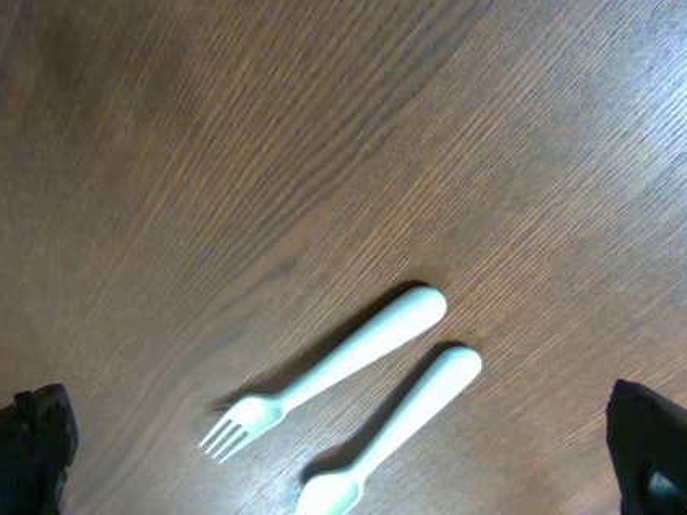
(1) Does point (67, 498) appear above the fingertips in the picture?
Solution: no
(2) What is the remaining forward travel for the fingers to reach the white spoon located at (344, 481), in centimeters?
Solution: around 14.1 cm
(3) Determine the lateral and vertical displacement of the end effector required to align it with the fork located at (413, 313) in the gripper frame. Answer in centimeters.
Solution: right by 4.0 cm, then down by 7.0 cm
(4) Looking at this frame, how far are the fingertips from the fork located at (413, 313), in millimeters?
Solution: around 157 mm
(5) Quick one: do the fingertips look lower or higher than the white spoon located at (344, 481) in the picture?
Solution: higher
